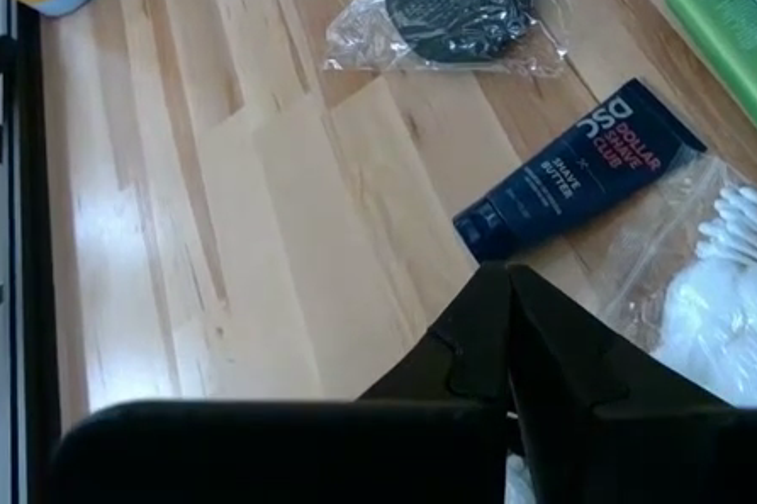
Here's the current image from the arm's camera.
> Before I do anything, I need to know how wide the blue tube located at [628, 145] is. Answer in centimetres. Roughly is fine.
Something like 4 centimetres.
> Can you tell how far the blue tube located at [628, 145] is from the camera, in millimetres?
Around 226 millimetres.
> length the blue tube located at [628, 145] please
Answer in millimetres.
I'd put the blue tube located at [628, 145] at 101 millimetres.
